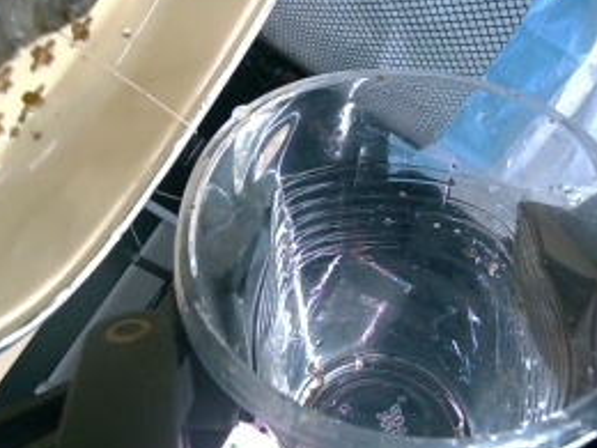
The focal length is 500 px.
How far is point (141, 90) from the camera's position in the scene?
131mm

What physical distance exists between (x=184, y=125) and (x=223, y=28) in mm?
27

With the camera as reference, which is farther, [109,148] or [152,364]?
[109,148]

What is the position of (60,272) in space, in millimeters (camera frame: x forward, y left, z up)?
(119, 53, -11)

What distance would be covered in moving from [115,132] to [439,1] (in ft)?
0.537

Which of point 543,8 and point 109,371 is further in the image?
point 543,8

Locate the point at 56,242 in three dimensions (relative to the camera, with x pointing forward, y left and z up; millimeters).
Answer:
(121, 55, -4)

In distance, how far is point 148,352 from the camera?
0.068 meters

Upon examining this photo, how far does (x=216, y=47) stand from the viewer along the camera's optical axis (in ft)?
0.432

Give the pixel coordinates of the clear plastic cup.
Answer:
[416, 274]

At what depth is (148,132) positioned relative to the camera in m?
0.132

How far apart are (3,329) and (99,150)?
0.046m

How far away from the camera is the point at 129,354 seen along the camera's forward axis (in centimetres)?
6.8

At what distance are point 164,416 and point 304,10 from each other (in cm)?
25.4

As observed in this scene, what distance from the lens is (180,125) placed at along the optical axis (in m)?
0.134

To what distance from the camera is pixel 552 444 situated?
0.060 metres

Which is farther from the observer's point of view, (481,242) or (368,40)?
(368,40)

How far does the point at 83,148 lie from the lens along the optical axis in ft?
0.416
